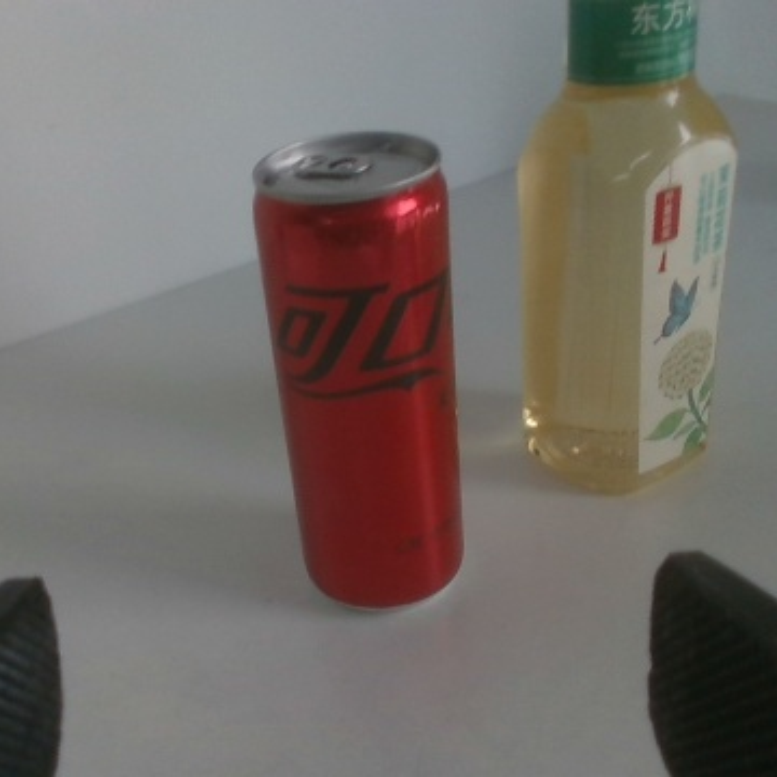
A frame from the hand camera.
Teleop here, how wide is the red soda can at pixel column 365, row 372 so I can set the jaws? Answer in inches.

~2 in

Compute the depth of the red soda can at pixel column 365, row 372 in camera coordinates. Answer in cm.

~28 cm

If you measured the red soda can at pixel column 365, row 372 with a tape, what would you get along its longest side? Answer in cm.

~16 cm

